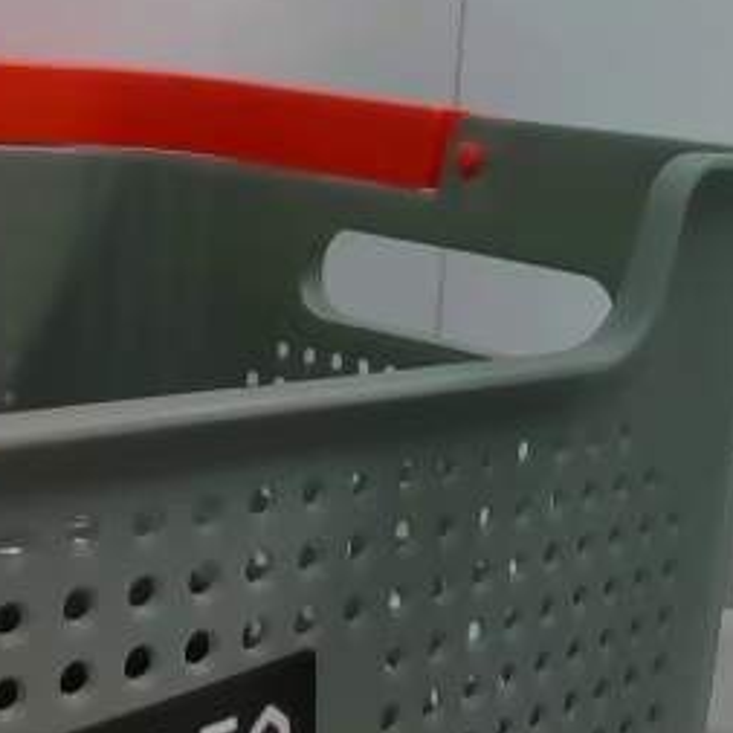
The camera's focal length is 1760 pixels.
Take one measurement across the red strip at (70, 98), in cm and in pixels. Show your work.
Physical size: about 2.3 cm
Opposite edges: (67, 146), (73, 68)
Apparent size = sqrt((73 - 67)^2 + (146 - 68)^2) = 78 px
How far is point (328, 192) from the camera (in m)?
0.494
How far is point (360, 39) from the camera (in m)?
0.626
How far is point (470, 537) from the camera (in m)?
0.303
